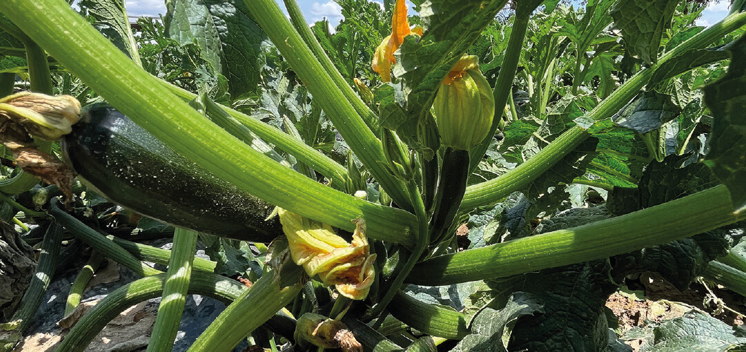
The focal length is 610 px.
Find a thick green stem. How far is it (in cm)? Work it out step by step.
Position in the image: (274, 137)
Edge pixels: (162, 82), (346, 176)
Apparent size = sqrt((346 - 162)^2 + (176 - 82)^2) = 207 px
True size ≈ 18.8 cm
Depth = focal length * true size / apparent size = 610 * 18.8 / 207 = 55.4 cm
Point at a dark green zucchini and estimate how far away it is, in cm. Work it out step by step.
Position in the image: (160, 179)
Edge pixels: (69, 133), (275, 237)
Apparent size = sqrt((275 - 69)^2 + (237 - 133)^2) = 231 px
True size ≈ 16.2 cm
Depth = focal length * true size / apparent size = 610 * 16.2 / 231 = 42.8 cm
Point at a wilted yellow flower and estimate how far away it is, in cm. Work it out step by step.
Position in the image: (330, 253)
Edge pixels: (278, 212), (372, 283)
Apparent size = sqrt((372 - 278)^2 + (283 - 212)^2) = 118 px
True size ≈ 8.4 cm
Depth = focal length * true size / apparent size = 610 * 8.4 / 118 = 43.4 cm
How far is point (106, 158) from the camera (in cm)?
42.1
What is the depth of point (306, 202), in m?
0.414
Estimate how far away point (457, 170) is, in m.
0.483
